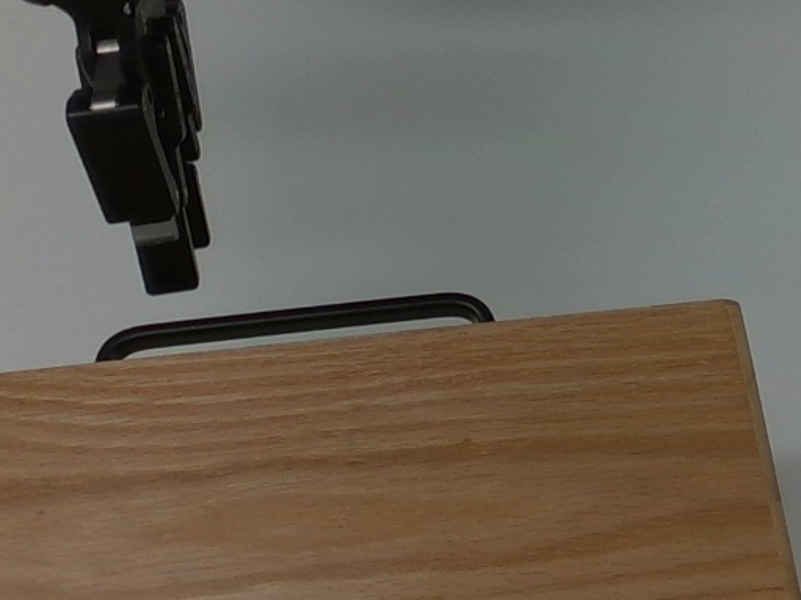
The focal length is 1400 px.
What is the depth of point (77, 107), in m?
0.498
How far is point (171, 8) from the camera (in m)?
0.608
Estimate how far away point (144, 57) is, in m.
0.530
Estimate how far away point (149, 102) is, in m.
0.538
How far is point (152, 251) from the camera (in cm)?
55.9
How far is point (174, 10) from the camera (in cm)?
60.8
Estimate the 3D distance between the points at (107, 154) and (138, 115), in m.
0.021
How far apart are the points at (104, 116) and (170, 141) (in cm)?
4.9
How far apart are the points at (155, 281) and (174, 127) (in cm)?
6.6
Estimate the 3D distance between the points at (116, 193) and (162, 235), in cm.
3.2
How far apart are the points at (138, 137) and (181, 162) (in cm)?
9.3
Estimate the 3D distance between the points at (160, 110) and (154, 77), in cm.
1.6
